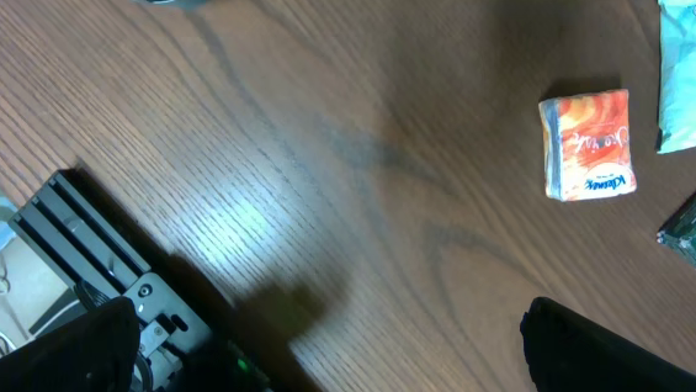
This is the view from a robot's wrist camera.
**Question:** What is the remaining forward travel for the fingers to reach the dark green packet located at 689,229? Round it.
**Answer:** Roughly 0.17 meters ahead of the tips.

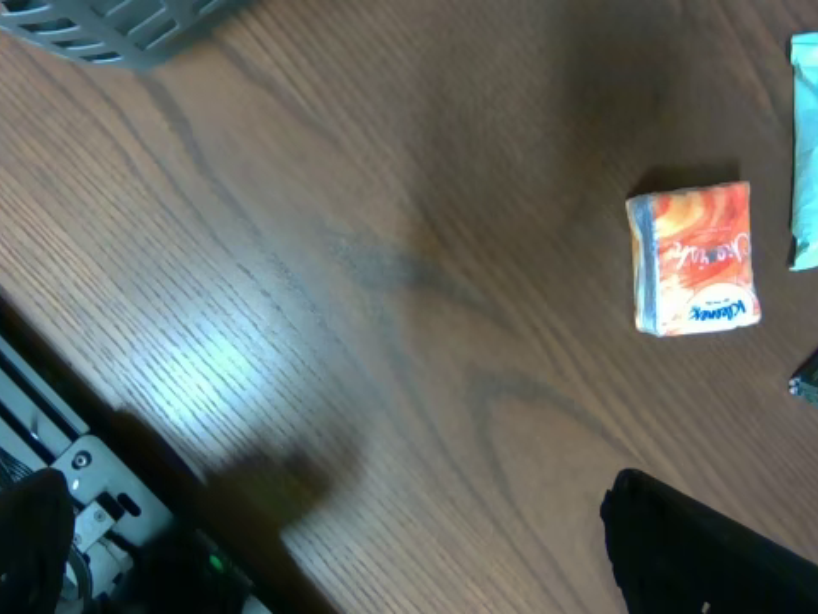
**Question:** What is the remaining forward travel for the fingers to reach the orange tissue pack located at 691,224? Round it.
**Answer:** Roughly 0.19 meters ahead of the tips.

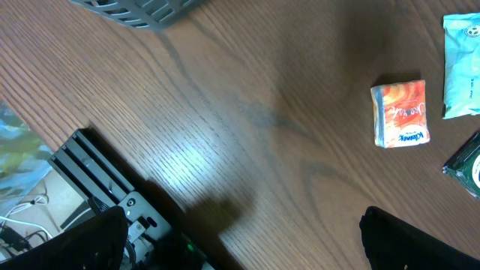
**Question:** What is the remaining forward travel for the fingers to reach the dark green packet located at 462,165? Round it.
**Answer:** Roughly 0.17 meters ahead of the tips.

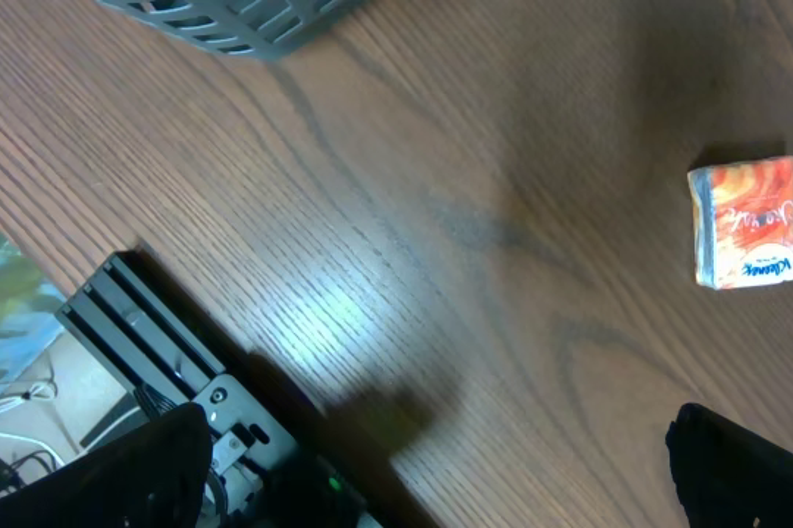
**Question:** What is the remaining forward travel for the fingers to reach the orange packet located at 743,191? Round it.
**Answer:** Roughly 0.19 meters ahead of the tips.

